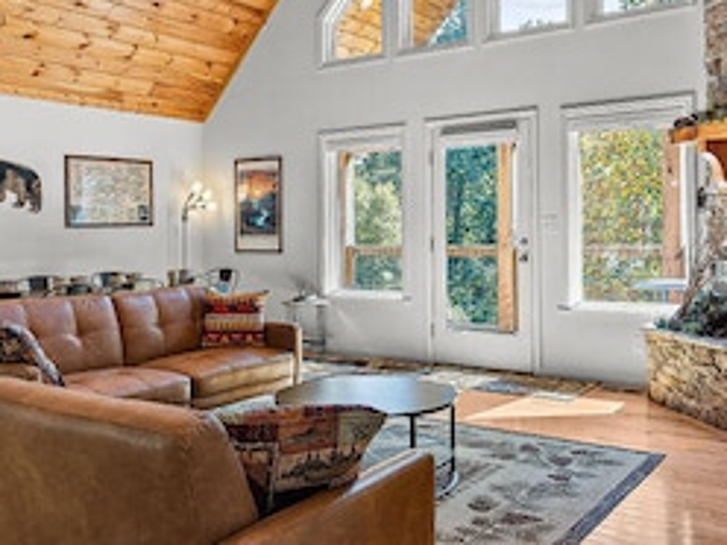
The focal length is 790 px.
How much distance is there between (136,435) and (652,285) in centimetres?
458

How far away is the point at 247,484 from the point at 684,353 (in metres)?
3.80

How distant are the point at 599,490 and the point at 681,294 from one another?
2272mm

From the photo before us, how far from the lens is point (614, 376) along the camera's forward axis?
5810 mm

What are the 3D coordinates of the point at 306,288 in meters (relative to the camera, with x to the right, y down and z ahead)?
(-0.54, 0.13, 7.59)

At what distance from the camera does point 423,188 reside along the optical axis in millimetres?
6748

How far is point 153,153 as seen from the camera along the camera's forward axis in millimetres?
7925

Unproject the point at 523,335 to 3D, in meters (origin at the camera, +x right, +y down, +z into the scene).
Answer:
(1.26, 0.48, 6.25)

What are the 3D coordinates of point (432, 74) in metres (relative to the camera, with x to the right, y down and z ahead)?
(0.59, -1.70, 6.63)

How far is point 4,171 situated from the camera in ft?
22.0

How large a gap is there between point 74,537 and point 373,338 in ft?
17.6

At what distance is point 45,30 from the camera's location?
20.5ft

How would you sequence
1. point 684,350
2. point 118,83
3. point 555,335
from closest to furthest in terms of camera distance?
1. point 684,350
2. point 555,335
3. point 118,83

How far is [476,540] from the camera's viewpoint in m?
3.13

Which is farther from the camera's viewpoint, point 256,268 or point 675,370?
point 256,268

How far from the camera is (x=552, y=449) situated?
4.25 m

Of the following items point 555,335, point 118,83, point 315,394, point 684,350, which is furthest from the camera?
point 118,83

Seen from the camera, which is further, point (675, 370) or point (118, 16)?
point (118, 16)

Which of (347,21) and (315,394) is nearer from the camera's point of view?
(315,394)

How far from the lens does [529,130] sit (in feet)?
20.0

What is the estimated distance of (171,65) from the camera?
739cm

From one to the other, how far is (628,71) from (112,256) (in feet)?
16.3

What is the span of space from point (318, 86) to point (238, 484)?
602cm
